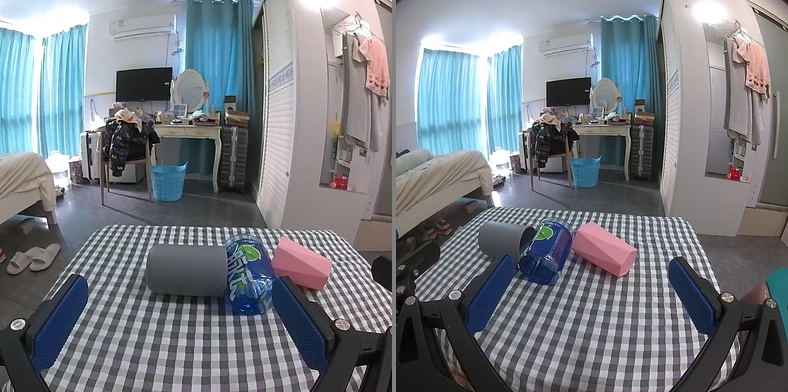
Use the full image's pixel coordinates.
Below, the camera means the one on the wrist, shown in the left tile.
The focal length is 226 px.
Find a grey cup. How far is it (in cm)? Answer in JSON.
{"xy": [186, 271], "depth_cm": 27.2}
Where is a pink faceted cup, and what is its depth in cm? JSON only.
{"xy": [301, 268], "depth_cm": 29.0}
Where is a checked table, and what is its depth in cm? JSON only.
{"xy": [173, 358], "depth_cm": 20.7}
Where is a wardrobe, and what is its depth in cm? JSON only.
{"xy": [297, 128], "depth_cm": 103.0}
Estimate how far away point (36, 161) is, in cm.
132.3
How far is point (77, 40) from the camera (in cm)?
239.4
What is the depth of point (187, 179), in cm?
274.5
